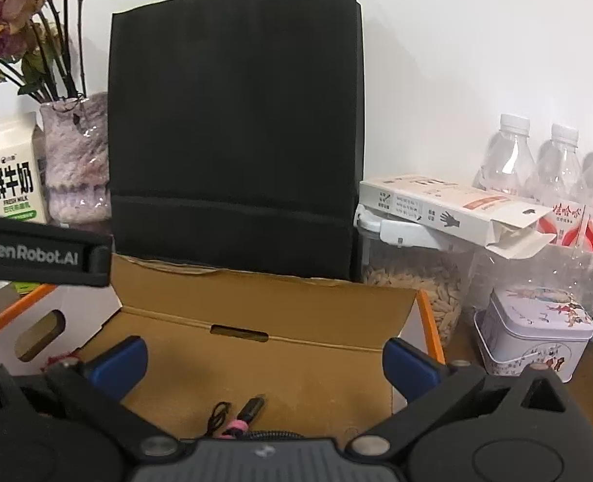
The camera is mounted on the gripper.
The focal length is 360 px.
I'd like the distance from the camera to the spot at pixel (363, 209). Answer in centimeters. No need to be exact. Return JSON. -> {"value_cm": 30}
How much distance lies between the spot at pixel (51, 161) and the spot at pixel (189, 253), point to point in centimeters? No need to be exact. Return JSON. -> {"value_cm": 21}
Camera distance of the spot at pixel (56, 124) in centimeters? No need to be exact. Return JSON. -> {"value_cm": 32}
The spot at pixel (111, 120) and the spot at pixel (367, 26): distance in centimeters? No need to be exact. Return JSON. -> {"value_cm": 28}
